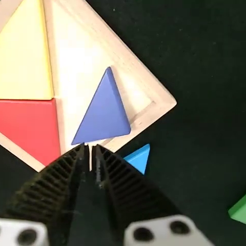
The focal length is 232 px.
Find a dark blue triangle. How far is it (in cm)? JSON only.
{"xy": [104, 110], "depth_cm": 16.5}
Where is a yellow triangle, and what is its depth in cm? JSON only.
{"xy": [12, 61], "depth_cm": 15.3}
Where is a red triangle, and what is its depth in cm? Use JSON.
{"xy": [17, 123], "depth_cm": 17.5}
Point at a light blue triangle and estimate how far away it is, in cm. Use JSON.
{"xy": [139, 158], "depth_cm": 18.2}
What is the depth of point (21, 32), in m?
0.14
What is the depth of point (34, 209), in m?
0.08
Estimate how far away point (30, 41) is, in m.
0.15
